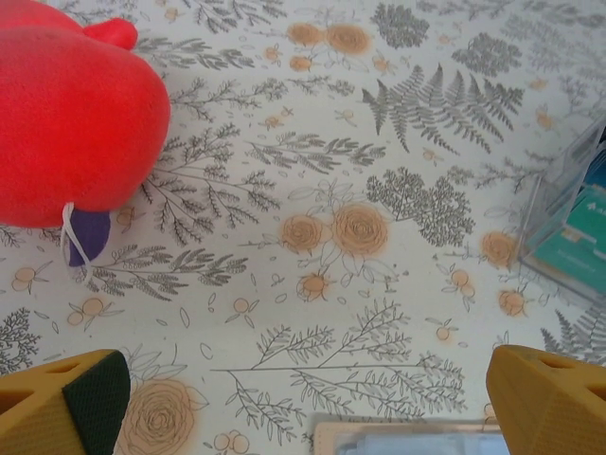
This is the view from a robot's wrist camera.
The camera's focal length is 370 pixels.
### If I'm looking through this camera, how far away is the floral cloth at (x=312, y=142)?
294 millimetres

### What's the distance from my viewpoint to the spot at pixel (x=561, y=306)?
261 millimetres

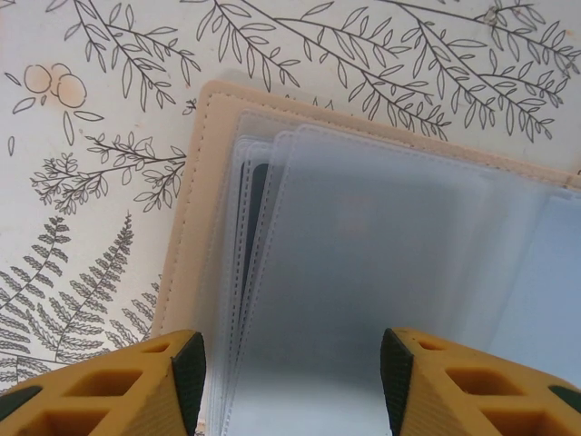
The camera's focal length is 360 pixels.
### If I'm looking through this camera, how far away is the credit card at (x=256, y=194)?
99 millimetres

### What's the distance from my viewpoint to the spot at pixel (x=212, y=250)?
107 millimetres

